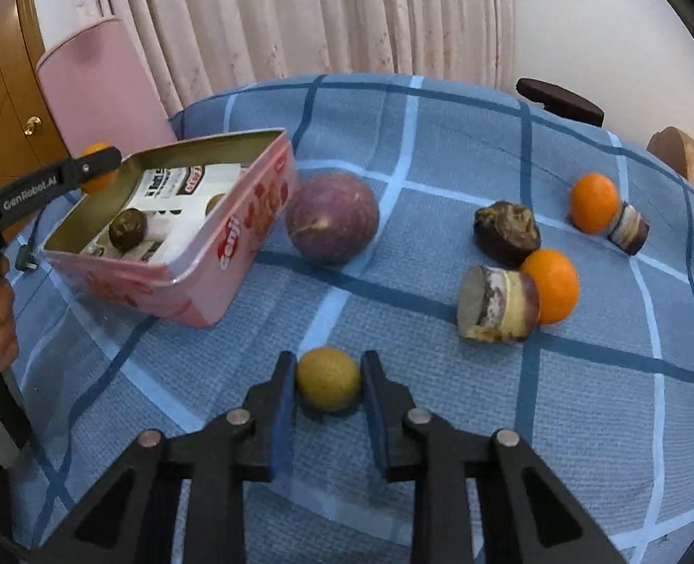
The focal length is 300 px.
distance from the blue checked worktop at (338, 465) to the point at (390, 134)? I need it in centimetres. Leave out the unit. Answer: 25.2
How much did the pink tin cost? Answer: Can't tell from the photo.
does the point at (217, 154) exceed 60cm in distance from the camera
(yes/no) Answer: no
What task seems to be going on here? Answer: Grippers seem to be picking up fruit and other small items from the table and putting them in a pink tin.
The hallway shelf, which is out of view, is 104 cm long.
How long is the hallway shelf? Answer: 104 cm
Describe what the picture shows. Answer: A dark gripper holds a small round yellowish-brown item over a blue checked tablecloth, with a pink tin, a purple round fruit, orange fruits and some dark and cut pieces around it.
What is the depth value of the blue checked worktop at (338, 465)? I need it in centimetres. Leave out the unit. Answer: 10.0
